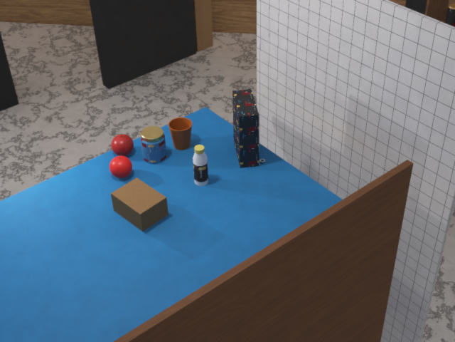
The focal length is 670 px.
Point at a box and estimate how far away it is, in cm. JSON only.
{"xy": [246, 127], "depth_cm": 206.4}
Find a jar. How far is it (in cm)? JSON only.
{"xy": [153, 144], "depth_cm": 213.9}
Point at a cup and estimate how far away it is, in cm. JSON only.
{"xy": [180, 132], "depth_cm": 218.6}
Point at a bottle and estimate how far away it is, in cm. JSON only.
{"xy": [200, 166], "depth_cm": 204.7}
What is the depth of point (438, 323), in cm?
280.5
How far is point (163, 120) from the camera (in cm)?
404.6
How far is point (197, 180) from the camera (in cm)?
208.6
